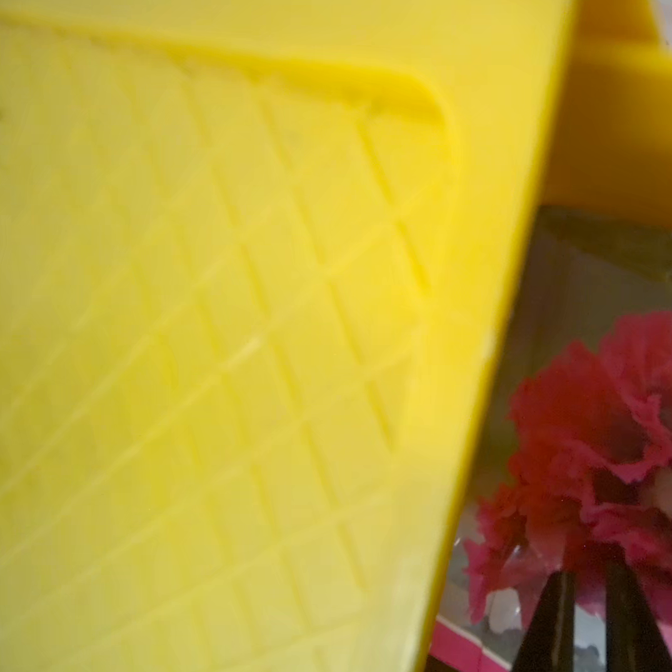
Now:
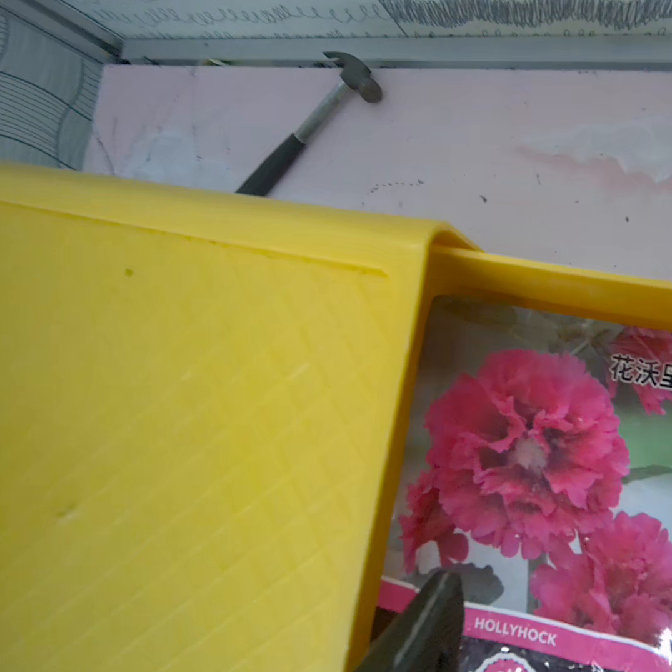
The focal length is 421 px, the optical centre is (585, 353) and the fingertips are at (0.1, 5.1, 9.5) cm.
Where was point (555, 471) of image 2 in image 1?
out of view
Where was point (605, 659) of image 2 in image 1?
out of view
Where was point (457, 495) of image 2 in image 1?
[553, 533]
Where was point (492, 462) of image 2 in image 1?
[614, 495]
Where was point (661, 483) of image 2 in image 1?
out of view
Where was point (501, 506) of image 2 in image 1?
[621, 564]
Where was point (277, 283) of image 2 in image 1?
[201, 136]
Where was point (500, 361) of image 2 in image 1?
[641, 329]
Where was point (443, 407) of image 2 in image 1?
[539, 394]
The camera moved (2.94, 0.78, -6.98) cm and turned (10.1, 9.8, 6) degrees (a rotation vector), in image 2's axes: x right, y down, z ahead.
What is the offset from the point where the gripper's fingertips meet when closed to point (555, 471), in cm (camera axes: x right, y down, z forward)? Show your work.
Match in image 1: out of view, so can't triangulate
Estimated depth ≈ 15.6 cm
Right of the camera ≈ -1.1 cm
Down from the camera ≈ 4.1 cm
Offset = (right, down, depth) - fingertips = (-1.1, 4.1, 15.6) - (0.1, 5.1, 9.5) = (-1.2, -1.0, 6.1) cm
If I closed now, would that point be between the fingertips? no
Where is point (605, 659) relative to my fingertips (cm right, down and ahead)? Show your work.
Match in image 1: out of view, so can't triangulate
Estimated depth ≈ 14.8 cm
Right of the camera ≈ 0.7 cm
Down from the camera ≈ 10.0 cm
Offset = (right, down, depth) - fingertips = (0.7, 10.0, 14.8) - (0.1, 5.1, 9.5) = (0.6, 4.9, 5.3) cm
If I closed now, would that point be between the fingertips? no
